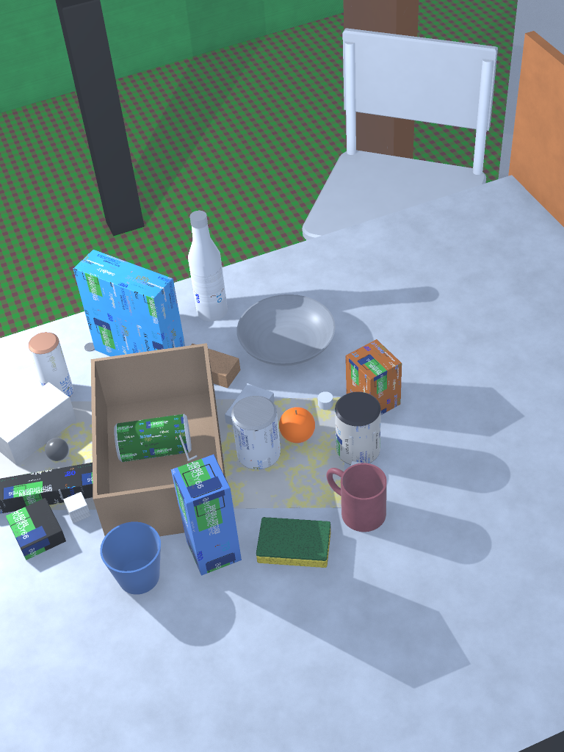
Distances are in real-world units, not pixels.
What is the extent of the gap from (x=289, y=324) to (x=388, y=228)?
1.144 ft

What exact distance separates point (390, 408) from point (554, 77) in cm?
72.7

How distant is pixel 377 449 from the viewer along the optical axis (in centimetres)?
174.9

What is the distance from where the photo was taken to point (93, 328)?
193.7 cm

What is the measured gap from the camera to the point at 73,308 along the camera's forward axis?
3.429 m

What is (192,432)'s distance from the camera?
182.8 centimetres

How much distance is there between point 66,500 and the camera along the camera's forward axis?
170.9 centimetres

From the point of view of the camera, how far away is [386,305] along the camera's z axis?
2023mm

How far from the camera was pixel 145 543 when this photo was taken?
5.347ft

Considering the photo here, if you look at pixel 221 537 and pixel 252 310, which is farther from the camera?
pixel 252 310

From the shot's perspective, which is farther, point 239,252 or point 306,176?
point 306,176

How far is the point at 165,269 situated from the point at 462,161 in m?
1.174

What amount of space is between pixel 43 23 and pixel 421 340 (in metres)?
2.772

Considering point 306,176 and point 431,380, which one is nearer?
point 431,380

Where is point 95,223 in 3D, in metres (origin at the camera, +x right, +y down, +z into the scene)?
(-0.658, -0.539, 3.729)

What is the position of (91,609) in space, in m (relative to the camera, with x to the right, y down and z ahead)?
(-0.289, 0.355, 1.602)

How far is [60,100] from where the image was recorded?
4296mm

